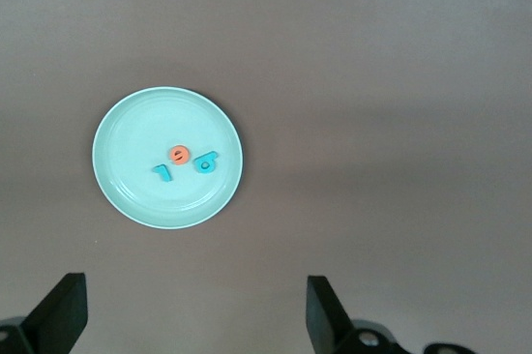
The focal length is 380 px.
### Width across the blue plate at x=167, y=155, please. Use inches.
It measures about 7.8 in.

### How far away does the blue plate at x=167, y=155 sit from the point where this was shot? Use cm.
Looks like 51.7 cm.

